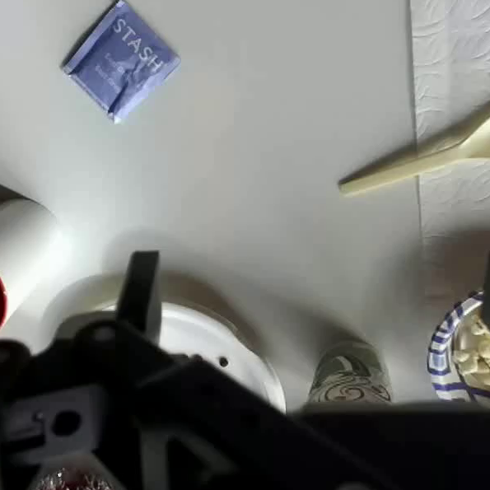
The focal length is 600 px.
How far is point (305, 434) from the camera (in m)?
0.080
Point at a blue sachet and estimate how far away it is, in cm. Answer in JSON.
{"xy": [121, 63], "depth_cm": 47.4}
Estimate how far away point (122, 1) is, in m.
0.459
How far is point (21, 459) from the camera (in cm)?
11.1
